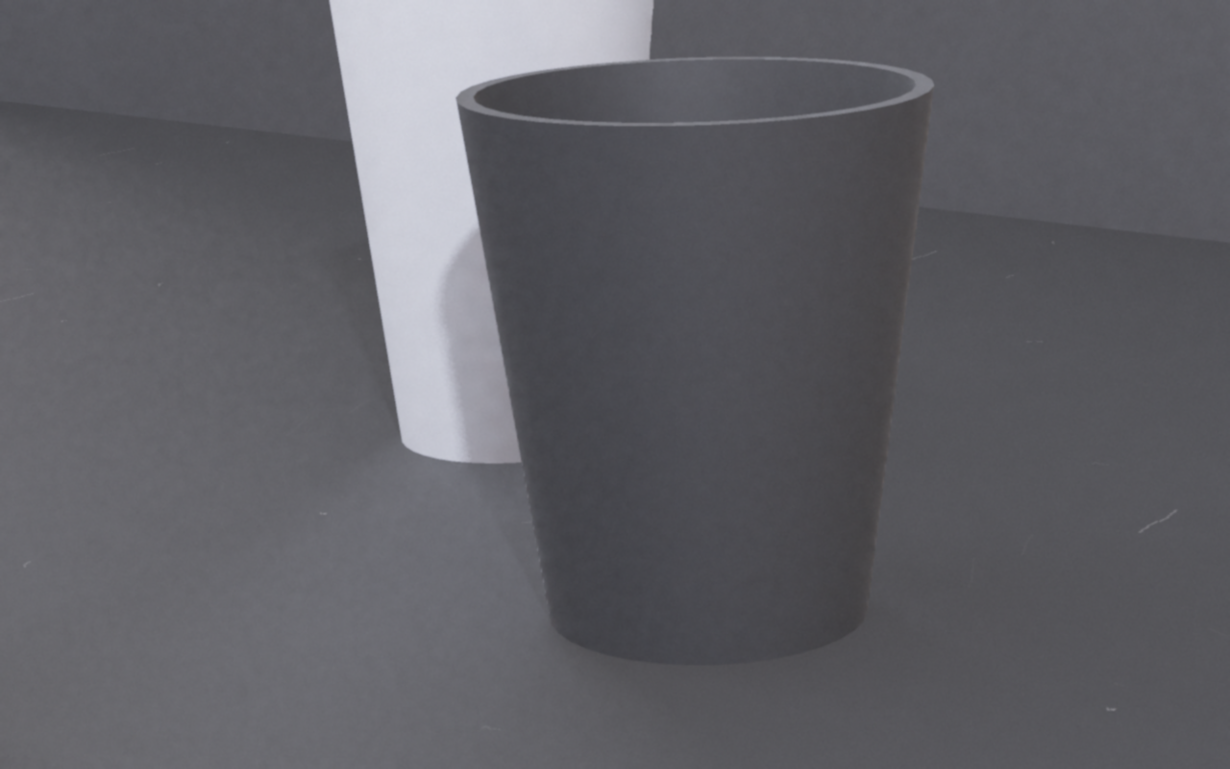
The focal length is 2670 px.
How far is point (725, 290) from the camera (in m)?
0.43
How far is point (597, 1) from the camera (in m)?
0.55
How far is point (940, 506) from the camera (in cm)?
53.5
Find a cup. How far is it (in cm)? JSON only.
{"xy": [701, 337], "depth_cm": 42.9}
